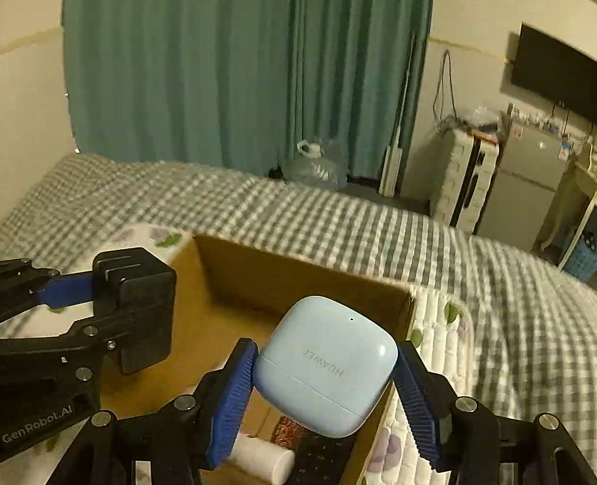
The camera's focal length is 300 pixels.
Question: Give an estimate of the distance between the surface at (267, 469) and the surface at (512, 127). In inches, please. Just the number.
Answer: 66.2

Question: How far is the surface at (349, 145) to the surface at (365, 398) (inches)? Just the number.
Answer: 84.7

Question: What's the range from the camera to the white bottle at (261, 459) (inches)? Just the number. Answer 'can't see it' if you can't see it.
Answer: 7.6

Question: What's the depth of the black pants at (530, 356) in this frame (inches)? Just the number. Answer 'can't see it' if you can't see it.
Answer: can't see it

